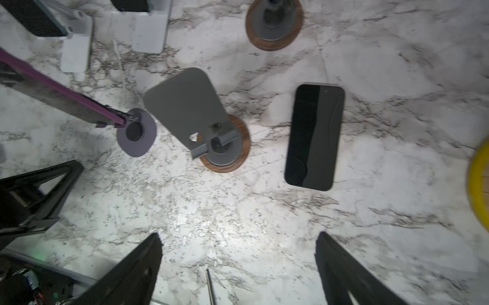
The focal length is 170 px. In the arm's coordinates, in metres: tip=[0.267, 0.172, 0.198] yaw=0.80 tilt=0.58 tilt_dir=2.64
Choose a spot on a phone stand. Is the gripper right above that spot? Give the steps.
Phone stand: at (182, 101)
Spot straight below the gripper: (258, 192)
Gap right in the image ≈ -0.069 m
Gap up in the image ≈ 0.101 m
Image right, in the arm's axes = (cos(yaw), sin(yaw)) = (cos(0.80), sin(0.80)) = (0.697, 0.717)
Image up, in the arm's axes = (-sin(yaw), cos(yaw)) = (-0.717, 0.697)
Move = gap right × image right + gap up × image up = -0.069 × (0.697, 0.717) + 0.101 × (-0.717, 0.697) = (-0.121, 0.021) m
New position = tip + move = (0.267, 0.172) + (-0.121, 0.021) = (0.146, 0.193) m
Length of the move = √((-0.121)² + 0.021²) = 0.123 m
Lined up (within 0.02 m)? 0.123 ≥ 0.02, so no
